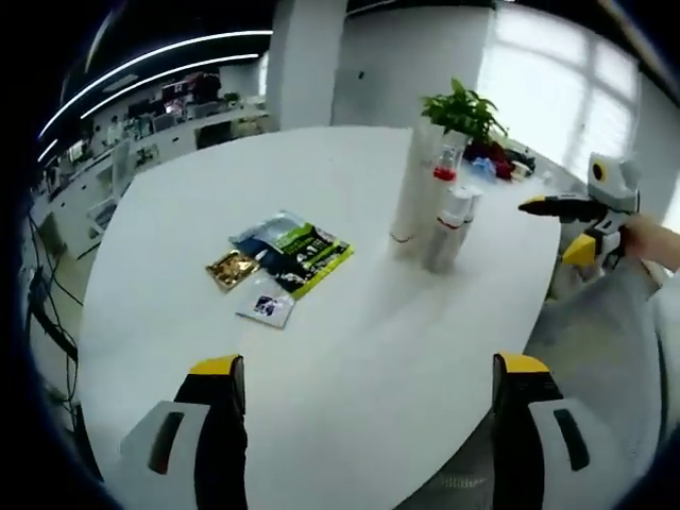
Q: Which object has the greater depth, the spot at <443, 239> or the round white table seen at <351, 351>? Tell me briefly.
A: the spot at <443, 239>
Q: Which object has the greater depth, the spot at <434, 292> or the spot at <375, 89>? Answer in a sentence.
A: That's the spot at <375, 89>.
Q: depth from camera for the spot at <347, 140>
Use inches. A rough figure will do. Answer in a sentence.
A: The spot at <347, 140> sits about 33 inches away.
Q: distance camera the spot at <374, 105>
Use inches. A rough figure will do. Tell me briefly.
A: Around 98 inches.
